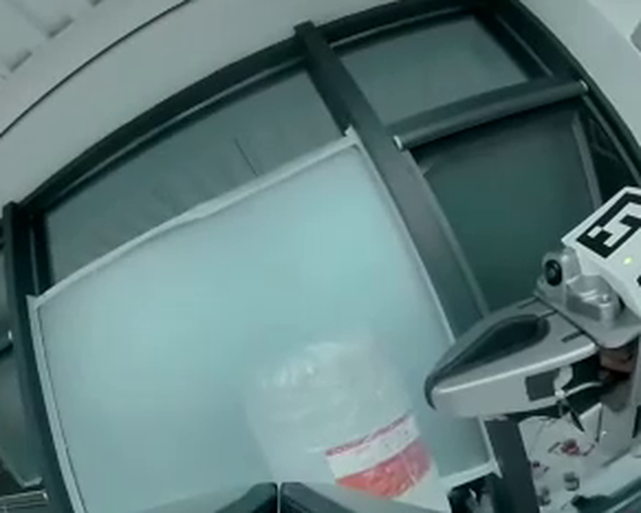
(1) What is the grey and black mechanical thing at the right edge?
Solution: It looks like part of a robot arm or gripper.
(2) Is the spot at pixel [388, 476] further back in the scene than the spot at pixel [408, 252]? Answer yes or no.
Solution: no
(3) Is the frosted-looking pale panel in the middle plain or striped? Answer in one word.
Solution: Plain
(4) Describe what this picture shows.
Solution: A tilted view of a pale board or screen in front of dark-framed windows, with a clear plastic item with a red and white band near the bottom and a grey robotic gripper on the right.
